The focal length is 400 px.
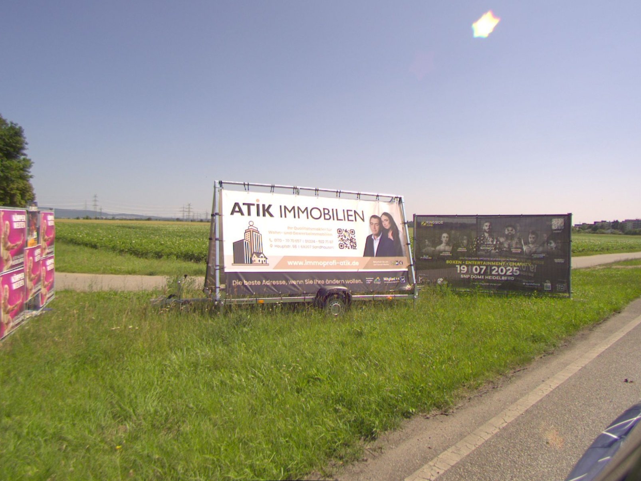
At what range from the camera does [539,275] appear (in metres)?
9.57

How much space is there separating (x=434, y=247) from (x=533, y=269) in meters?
2.21

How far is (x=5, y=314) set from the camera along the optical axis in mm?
5116

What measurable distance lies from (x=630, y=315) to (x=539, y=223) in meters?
2.55

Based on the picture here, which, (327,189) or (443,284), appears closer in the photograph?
(327,189)

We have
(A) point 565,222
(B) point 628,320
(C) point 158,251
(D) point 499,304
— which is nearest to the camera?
(B) point 628,320

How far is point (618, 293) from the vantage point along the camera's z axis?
981 centimetres

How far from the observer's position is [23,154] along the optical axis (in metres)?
41.4

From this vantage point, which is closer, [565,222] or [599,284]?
[565,222]

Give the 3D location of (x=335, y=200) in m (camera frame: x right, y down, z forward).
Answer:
(0.29, -0.76, 7.86)

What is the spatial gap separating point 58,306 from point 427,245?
320 inches

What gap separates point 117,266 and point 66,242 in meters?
13.1

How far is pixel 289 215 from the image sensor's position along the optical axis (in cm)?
734

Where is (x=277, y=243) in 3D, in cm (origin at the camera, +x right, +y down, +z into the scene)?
(-78, 4, 710)

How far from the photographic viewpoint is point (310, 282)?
7.12m

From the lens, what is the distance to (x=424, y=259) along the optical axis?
10311 mm

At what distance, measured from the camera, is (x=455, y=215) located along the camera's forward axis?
10.1m

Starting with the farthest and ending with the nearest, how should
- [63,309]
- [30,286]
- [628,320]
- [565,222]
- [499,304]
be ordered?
[565,222]
[499,304]
[628,320]
[63,309]
[30,286]

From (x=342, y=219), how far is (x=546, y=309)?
395 cm

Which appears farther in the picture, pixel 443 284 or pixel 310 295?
pixel 443 284

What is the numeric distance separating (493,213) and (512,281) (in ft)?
5.27

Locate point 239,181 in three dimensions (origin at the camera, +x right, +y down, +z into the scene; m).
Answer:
(-1.43, -1.01, 6.95)

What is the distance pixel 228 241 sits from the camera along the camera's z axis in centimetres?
672
